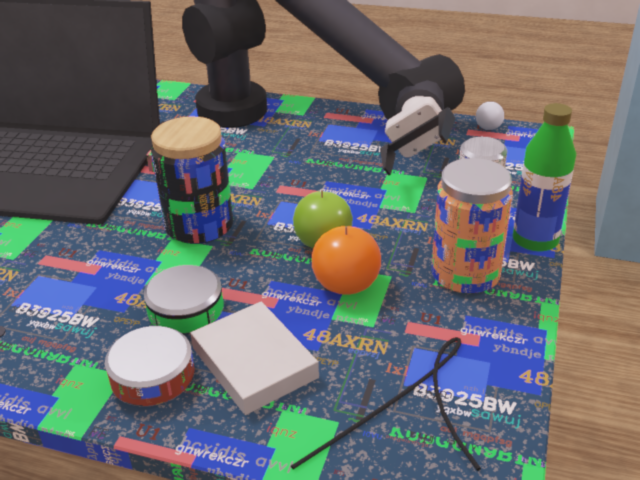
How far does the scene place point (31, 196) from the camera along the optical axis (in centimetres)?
104.9

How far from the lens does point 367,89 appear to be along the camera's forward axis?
3.055 metres

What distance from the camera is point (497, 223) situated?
825 mm

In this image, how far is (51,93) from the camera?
1.173m

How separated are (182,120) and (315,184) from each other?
0.725 feet

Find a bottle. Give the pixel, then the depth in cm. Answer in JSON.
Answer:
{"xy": [545, 182], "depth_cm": 88.6}

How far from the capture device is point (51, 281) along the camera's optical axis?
91.8cm

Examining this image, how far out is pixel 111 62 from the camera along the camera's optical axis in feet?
3.725

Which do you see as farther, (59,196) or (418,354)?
(59,196)

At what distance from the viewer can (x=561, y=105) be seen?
2.850ft

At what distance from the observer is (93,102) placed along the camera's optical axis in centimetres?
116.7

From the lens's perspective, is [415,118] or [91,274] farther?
[415,118]

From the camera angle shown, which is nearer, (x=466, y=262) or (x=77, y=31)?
(x=466, y=262)

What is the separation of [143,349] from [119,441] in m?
0.094

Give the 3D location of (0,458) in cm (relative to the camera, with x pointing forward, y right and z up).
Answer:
(164.3, -68.0, -46.5)

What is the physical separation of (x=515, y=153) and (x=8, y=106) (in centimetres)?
77.6

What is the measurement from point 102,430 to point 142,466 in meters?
0.052

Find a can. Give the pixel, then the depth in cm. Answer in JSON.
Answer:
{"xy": [150, 366], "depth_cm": 75.2}

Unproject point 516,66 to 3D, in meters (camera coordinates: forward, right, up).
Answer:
(3.198, 0.814, 0.718)
